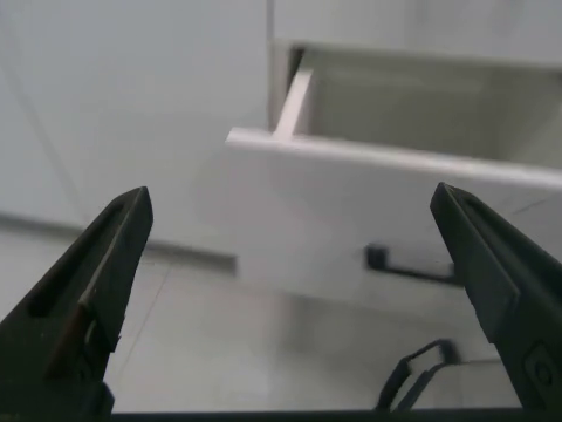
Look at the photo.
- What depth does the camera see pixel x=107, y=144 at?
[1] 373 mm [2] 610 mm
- [2] 610 mm
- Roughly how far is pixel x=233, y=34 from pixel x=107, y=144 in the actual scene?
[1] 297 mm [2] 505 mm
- [1] 297 mm
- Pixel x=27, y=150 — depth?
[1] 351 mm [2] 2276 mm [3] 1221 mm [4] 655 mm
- [4] 655 mm
